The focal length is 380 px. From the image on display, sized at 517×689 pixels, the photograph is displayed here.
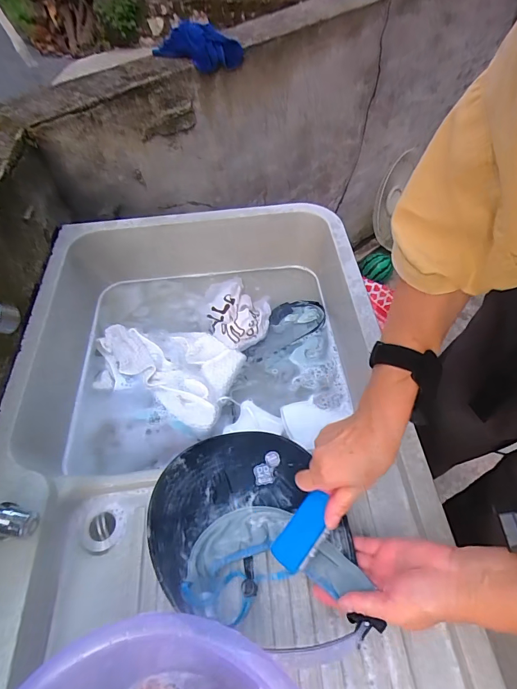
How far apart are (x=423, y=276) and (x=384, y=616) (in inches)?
12.23

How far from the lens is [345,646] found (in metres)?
0.341

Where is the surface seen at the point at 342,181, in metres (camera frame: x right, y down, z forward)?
(0.347, -0.675, 1.553)

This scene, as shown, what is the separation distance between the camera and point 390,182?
183.1cm

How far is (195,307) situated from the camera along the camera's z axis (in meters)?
0.831

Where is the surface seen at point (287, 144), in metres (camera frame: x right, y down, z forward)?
(0.098, -0.674, 1.267)

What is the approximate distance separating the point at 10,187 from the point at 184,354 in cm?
40.7

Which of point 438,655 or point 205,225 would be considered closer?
point 438,655

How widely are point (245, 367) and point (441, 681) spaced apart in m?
0.501

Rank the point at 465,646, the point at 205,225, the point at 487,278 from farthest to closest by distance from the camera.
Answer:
the point at 205,225, the point at 465,646, the point at 487,278

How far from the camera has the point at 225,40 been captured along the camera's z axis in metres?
0.945

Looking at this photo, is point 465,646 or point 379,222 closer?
point 465,646

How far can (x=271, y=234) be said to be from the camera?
0.824 metres

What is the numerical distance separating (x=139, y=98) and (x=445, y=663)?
3.491 ft

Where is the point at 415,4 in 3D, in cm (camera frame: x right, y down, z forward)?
(52.5, -113.6, 125.4)

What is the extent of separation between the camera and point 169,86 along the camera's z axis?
869 mm

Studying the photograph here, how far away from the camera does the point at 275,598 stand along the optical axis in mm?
418

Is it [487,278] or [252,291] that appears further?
[252,291]

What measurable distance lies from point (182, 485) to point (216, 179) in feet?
3.069

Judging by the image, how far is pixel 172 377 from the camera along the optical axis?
71.2 centimetres

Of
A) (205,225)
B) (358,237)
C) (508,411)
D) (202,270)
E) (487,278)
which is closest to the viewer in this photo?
(487,278)

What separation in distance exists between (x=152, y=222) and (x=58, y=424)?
17.08 inches

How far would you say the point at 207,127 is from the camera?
3.307ft
